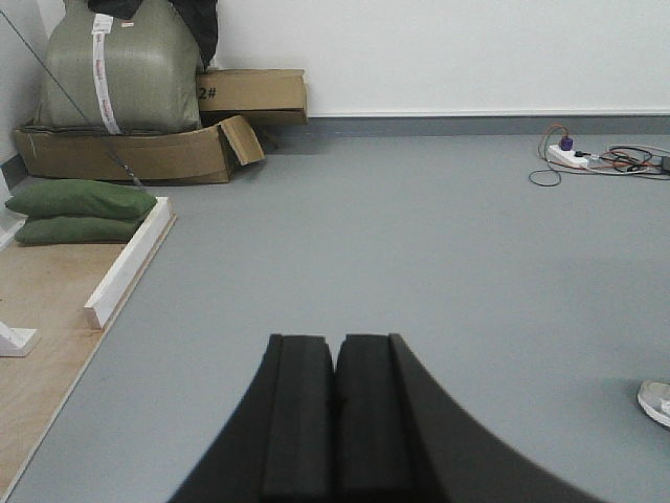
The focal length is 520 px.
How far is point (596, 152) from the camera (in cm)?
250.0
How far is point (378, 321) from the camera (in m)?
1.498
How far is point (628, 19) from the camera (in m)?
2.389
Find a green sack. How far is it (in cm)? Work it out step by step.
Location: (52, 198)
Edge pixels: (80, 215), (81, 181)
Size in pixels = sqrt((81 - 80)**2 + (215 - 181)**2) = 34 px
Real size ~ 12.4 cm
Depth = focal length * real size / size in pixels = 520 * 12.4 / 34 = 189.6 cm
